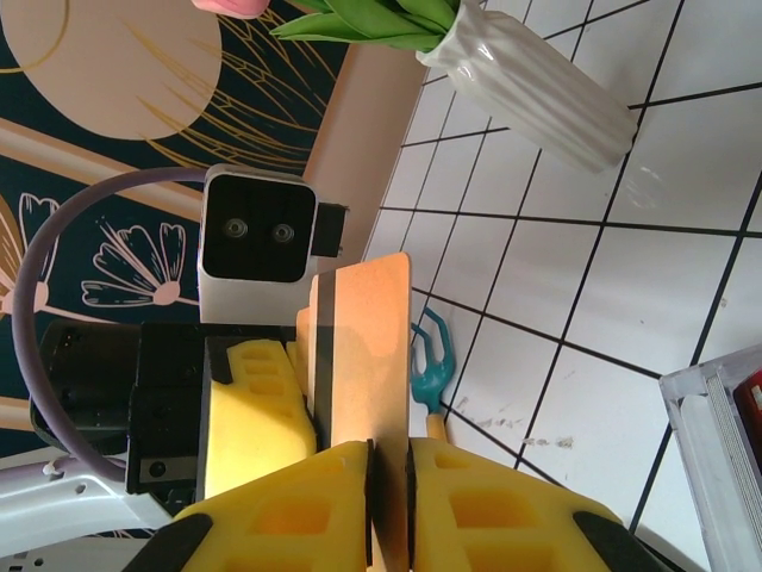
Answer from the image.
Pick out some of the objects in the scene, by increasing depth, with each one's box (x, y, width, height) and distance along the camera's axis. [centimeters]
1. white ceramic vase: [417, 0, 220, 172], 30.1 cm
2. teal garden fork: [411, 307, 45, 134], 49.0 cm

